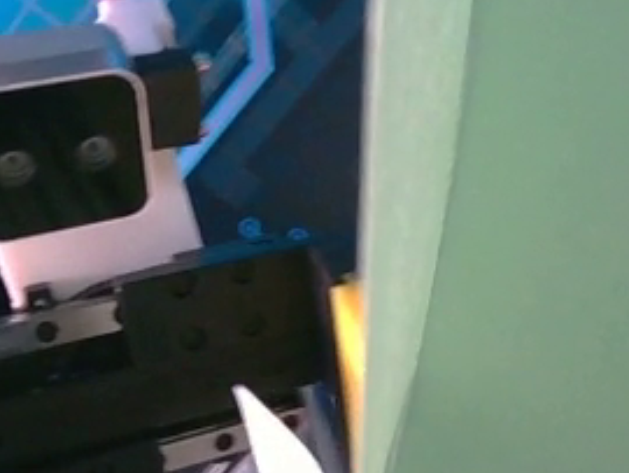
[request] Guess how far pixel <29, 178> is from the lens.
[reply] 0.211 metres.
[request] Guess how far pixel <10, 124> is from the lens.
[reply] 0.201 metres.
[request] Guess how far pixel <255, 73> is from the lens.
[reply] 0.760 metres.
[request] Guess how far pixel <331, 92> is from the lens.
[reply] 0.774 metres.
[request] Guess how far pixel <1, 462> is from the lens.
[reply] 0.238 metres.
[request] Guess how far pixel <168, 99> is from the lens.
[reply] 0.215 metres.
